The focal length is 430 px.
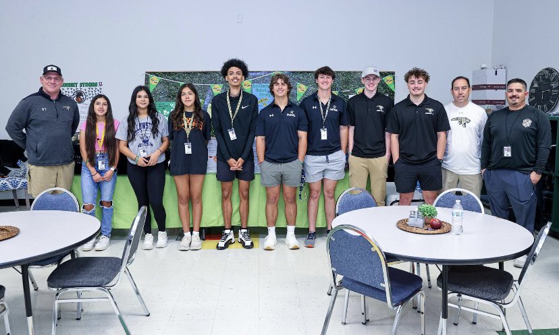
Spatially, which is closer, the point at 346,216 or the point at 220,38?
the point at 346,216

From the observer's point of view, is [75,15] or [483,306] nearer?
[483,306]

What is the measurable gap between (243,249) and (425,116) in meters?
2.20

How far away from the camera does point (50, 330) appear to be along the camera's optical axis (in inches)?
109

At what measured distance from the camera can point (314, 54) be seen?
619cm

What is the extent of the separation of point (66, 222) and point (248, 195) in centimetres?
203

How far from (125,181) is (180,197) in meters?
0.67

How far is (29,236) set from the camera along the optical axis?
8.11 feet

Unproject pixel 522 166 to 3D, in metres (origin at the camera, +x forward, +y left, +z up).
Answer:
(3.79, -2.16, 0.01)

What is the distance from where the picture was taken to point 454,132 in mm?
4070

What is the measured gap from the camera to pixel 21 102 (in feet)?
13.4

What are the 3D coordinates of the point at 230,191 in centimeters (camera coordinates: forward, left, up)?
(447, 51, -25)

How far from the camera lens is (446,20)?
625 cm

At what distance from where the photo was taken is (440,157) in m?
4.01

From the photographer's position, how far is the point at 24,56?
6.20 meters

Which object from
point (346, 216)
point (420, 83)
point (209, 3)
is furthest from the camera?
point (209, 3)

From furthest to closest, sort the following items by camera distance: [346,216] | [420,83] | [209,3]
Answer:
1. [209,3]
2. [420,83]
3. [346,216]

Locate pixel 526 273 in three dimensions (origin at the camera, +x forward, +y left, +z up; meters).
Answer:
(2.22, -1.29, -0.55)

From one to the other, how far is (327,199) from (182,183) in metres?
1.50

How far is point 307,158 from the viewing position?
14.3 feet

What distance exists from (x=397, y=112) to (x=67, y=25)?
16.1 ft

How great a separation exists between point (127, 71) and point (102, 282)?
437 centimetres

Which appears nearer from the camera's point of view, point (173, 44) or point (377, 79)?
point (377, 79)
